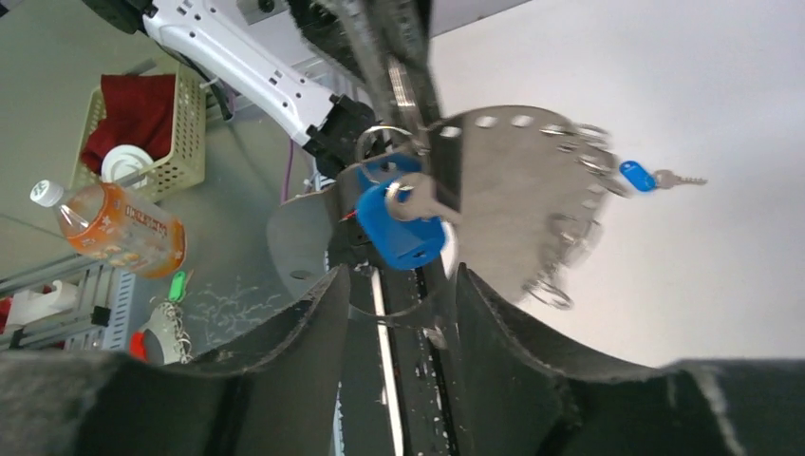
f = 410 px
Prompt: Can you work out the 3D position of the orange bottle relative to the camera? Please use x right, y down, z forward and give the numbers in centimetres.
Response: (-38.0, 0.3, 53.8)

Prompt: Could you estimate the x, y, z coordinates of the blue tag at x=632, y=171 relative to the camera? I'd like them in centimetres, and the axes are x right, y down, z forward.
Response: (27.1, -6.8, 48.6)

